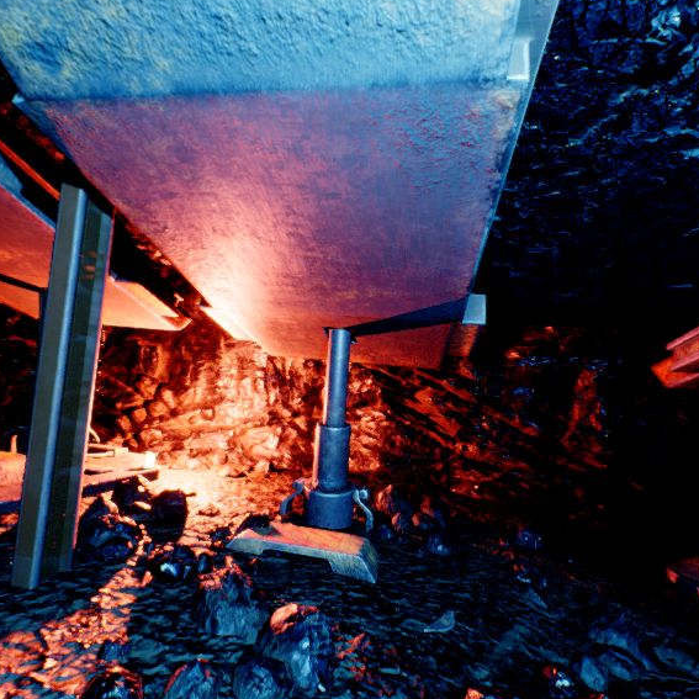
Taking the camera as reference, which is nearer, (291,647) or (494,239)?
(291,647)

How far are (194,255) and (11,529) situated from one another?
1819 mm

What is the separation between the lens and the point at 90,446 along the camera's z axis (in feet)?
13.6

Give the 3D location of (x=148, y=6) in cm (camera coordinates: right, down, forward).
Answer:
(-55, -94, 108)

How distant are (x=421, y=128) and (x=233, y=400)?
4.70 meters

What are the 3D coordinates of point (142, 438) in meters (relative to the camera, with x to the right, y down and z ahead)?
(-2.69, 1.15, 5.15)

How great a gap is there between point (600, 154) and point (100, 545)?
293 centimetres

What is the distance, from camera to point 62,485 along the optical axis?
6.05ft

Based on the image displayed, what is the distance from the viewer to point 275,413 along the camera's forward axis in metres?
5.29

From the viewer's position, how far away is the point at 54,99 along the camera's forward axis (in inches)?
52.1

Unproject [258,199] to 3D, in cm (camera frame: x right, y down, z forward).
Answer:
(-38, -63, 165)

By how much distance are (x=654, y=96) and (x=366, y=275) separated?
1307mm

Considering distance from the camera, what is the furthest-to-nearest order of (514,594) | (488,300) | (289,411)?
1. (289,411)
2. (488,300)
3. (514,594)

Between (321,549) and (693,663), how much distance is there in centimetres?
188

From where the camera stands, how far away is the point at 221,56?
3.74 ft

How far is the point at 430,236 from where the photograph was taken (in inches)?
67.6

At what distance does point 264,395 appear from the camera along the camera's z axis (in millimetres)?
5289

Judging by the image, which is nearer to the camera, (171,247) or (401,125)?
(401,125)

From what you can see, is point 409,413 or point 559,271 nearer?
point 559,271

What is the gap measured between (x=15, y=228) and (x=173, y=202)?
1.55 metres

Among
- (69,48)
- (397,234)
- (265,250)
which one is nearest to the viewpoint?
(69,48)

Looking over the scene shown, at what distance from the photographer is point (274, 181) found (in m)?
1.54

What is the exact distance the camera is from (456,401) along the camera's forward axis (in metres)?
4.96
